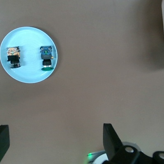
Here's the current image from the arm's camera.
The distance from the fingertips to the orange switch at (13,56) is 381 millimeters.
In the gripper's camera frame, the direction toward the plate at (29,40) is up.
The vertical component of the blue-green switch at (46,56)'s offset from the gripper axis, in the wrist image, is 66 millimeters up.
